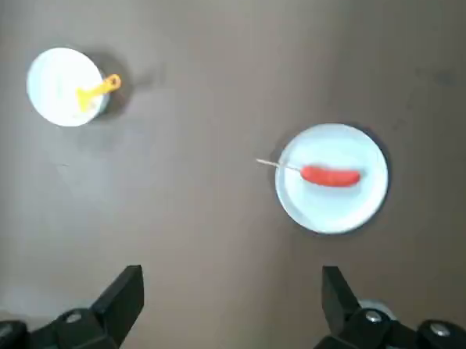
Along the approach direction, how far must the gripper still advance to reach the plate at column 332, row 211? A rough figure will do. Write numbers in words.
thirty-six centimetres
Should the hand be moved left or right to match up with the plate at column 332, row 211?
right
